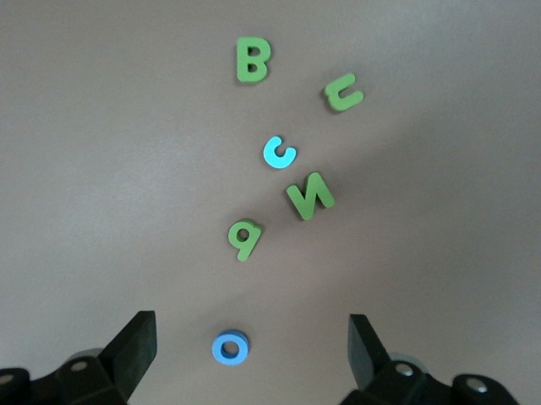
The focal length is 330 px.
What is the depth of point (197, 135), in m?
0.26
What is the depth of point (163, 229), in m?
0.28
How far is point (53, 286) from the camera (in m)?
0.29
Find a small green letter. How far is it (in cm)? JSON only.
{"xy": [316, 187], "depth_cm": 26.5}
